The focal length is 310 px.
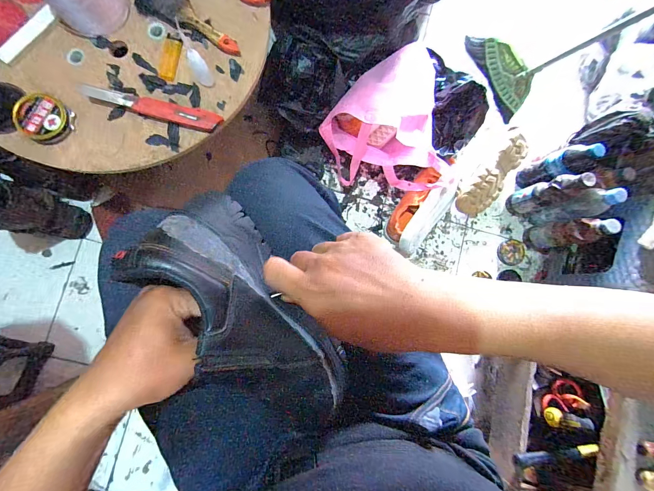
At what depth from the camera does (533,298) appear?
53.4 cm

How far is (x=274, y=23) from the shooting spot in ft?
2.236

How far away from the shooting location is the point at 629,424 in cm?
40.5

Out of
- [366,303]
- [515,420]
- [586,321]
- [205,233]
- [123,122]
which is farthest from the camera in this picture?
[515,420]

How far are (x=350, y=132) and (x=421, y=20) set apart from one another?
0.478 m

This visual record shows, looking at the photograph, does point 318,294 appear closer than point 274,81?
Yes

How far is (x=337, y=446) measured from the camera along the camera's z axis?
329 mm

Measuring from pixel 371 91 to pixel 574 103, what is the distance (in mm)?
680

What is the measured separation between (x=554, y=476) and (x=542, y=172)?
2.259 feet

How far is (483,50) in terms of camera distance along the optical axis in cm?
89.7

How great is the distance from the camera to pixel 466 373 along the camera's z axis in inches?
33.25

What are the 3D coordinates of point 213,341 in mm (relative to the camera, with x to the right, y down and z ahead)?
(-93, 79, 252)

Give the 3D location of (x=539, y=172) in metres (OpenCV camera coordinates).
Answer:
(0.564, -0.194, 0.812)

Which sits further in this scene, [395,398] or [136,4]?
[136,4]

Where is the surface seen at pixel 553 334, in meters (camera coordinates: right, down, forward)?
(0.365, 0.144, 0.492)

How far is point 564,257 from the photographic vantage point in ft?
2.664

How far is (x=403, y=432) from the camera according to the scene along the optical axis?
34.0 cm

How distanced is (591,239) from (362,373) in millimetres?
718

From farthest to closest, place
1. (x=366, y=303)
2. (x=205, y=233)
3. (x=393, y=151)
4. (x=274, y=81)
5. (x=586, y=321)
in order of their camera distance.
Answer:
1. (x=393, y=151)
2. (x=274, y=81)
3. (x=586, y=321)
4. (x=205, y=233)
5. (x=366, y=303)

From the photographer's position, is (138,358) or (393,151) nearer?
(138,358)

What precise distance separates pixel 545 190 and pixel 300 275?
77.7cm

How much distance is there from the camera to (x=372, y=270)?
0.773 ft

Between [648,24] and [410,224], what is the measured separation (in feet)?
2.422
